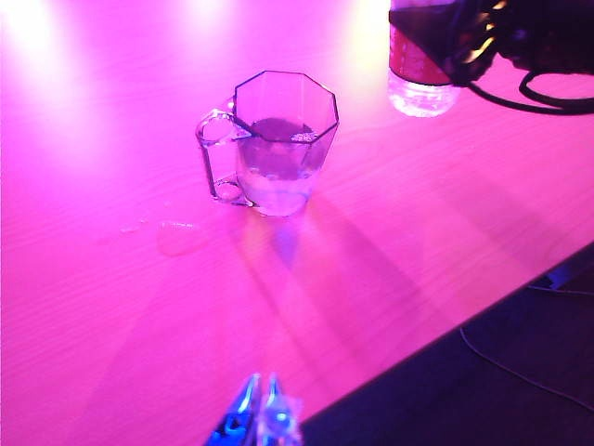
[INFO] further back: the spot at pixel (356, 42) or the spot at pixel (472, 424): the spot at pixel (472, 424)
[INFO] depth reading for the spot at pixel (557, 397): 1144mm
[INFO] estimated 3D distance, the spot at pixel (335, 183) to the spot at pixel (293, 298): 131mm
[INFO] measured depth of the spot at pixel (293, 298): 338mm
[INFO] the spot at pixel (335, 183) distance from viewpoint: 413mm
